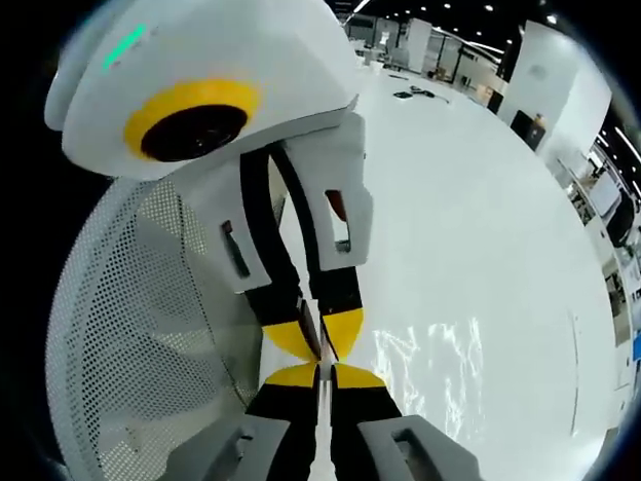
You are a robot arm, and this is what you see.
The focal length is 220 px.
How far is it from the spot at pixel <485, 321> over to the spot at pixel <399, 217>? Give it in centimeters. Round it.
about 18cm
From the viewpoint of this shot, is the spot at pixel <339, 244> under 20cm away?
yes
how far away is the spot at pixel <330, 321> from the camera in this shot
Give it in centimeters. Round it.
about 10cm
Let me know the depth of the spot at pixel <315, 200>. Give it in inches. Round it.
about 3in
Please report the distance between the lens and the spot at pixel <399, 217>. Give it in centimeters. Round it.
about 28cm
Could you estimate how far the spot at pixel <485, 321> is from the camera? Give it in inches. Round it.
about 8in
